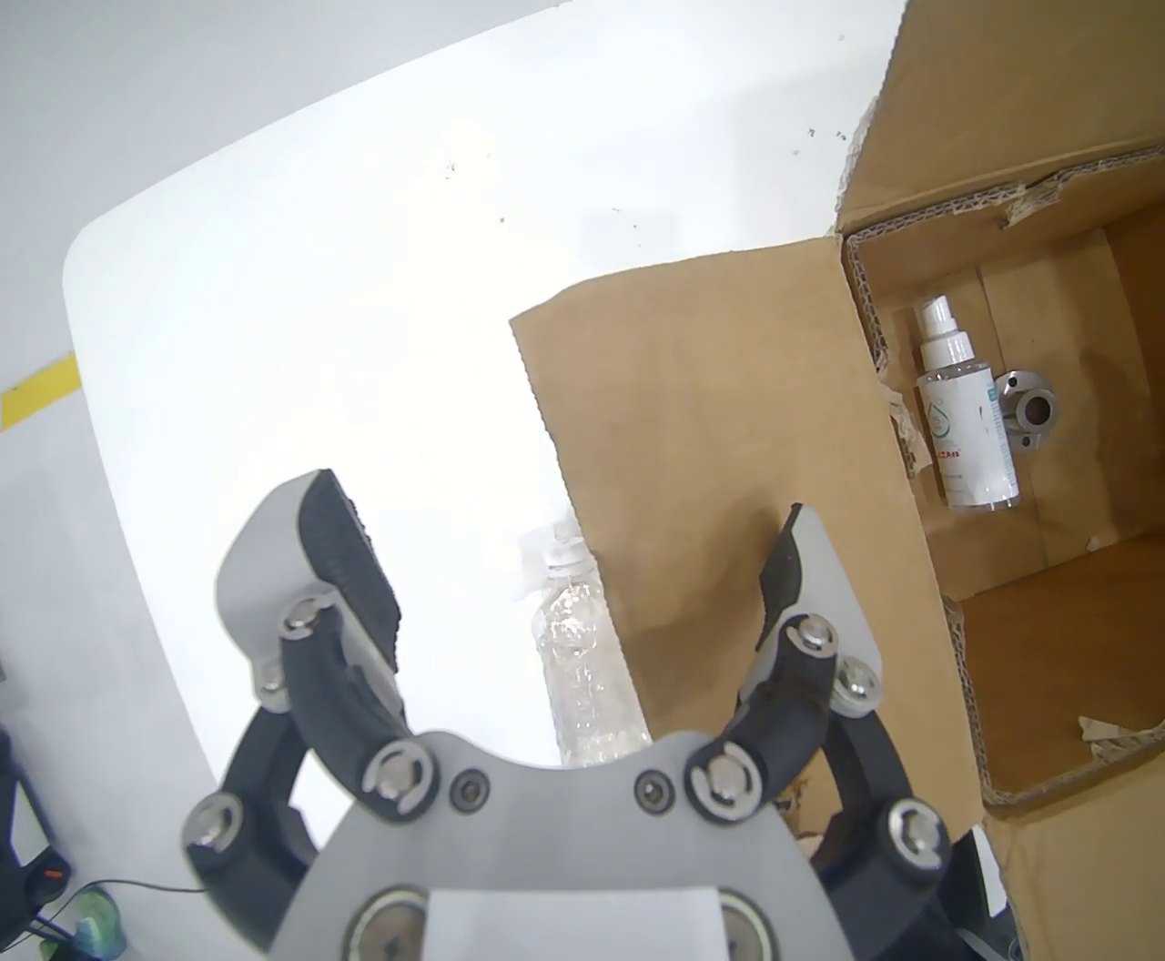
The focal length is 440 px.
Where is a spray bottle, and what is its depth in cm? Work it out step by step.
Position in the image: (965, 429)
Opposite edges: (935, 297), (986, 509)
Size in pixels = sqrt((986 - 935)^2 + (509 - 297)^2) = 218 px
Actual size ≈ 13.8 cm
Depth = focal length * actual size / size in pixels = 440 * 13.8 / 218 = 27.9 cm
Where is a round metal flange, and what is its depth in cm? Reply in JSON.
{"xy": [1028, 410], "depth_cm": 27.0}
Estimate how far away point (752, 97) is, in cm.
28.6
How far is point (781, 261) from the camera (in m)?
0.13
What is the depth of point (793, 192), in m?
0.29
